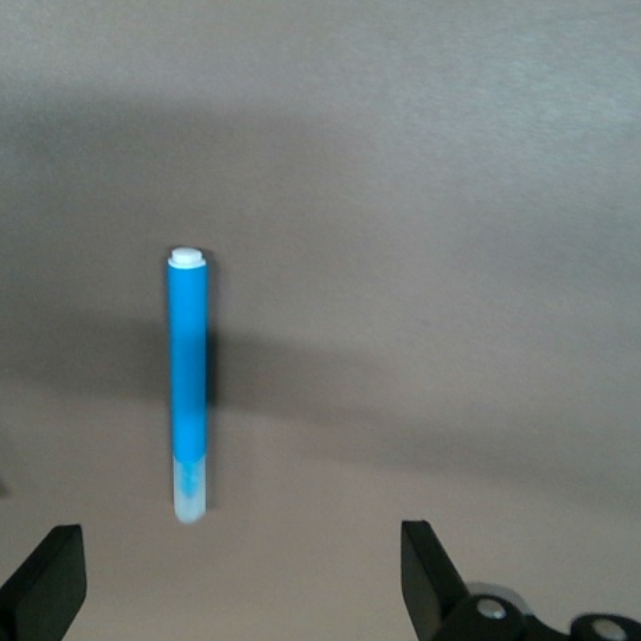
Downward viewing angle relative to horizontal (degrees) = 70
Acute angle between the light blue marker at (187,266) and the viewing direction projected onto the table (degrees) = 7
